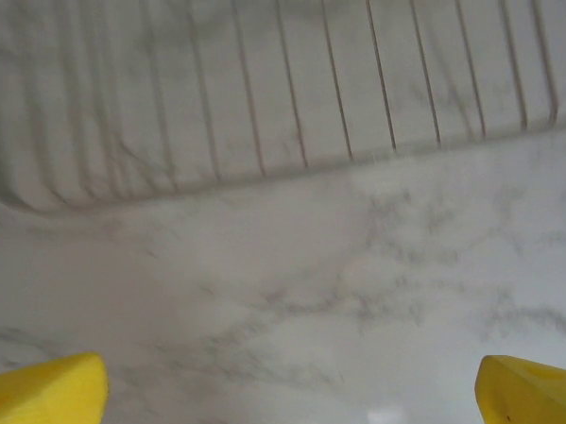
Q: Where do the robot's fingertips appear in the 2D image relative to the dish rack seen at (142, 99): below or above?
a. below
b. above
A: a. below
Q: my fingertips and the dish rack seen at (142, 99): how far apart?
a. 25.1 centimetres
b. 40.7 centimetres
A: a. 25.1 centimetres
